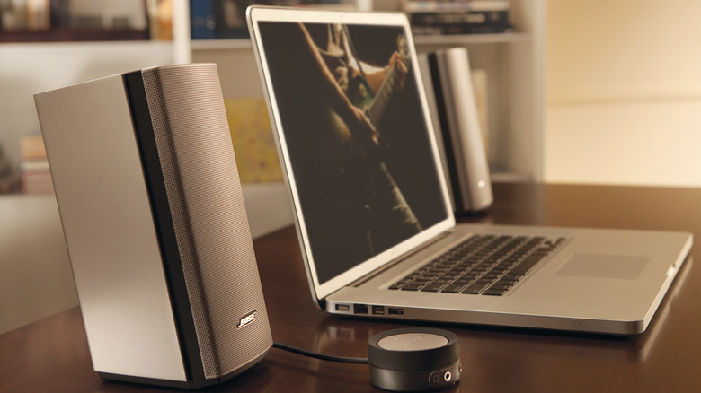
Question: Estimate the true distance between the laptop keyboard at (481, 266) and the round control puck at (413, 359). Tell me briefly.
Answer: I'd say 293 millimeters.

Question: Estimate the true distance between the point at (371, 260) and the point at (248, 290). Tell me briefly.
Answer: I'd say 260 millimeters.

Question: Estimate the true distance between the point at (377, 234) and the point at (215, 174). Tell me briefly.
Answer: I'd say 324 millimeters.

Question: How far into the scene is the round control puck, counting from the camera? Tell me briefly.
Answer: 863 millimeters from the camera.

Question: Which one is closer up, the laptop keyboard or the point at (215, 174)? Tell me briefly.
Answer: The point at (215, 174), it seems.

